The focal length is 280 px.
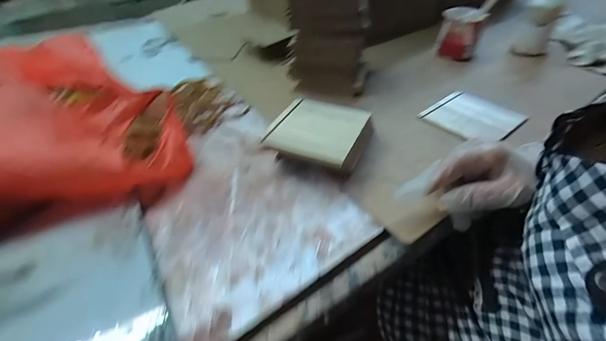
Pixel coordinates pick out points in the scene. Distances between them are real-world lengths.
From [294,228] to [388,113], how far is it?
263mm

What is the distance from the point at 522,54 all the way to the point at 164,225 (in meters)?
0.698

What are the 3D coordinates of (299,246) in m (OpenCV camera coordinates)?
(-0.003, 0.075, 0.277)

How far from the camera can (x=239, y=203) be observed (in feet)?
1.039

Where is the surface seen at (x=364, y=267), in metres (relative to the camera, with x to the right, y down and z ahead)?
(0.060, 0.095, 0.273)

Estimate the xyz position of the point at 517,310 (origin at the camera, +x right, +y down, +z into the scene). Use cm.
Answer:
(22.3, 14.6, 29.0)

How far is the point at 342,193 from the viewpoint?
322 millimetres

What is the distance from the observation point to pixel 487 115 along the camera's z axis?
0.411m

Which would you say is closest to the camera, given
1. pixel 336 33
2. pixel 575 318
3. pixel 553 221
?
pixel 575 318

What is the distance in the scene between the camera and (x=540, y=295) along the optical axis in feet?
0.644

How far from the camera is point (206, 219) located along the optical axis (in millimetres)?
307

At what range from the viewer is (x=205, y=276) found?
257 mm

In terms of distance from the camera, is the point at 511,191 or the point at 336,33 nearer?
the point at 511,191

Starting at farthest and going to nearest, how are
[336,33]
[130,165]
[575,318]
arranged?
1. [336,33]
2. [130,165]
3. [575,318]

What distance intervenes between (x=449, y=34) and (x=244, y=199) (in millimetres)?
524

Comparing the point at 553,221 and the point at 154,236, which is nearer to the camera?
the point at 553,221

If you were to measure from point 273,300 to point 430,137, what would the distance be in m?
0.293

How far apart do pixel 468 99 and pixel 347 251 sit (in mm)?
341

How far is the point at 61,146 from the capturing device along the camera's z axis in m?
0.302

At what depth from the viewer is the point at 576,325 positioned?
161 millimetres

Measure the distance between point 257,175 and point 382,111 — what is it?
9.43 inches

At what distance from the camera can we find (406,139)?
0.389 m

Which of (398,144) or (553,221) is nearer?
(553,221)
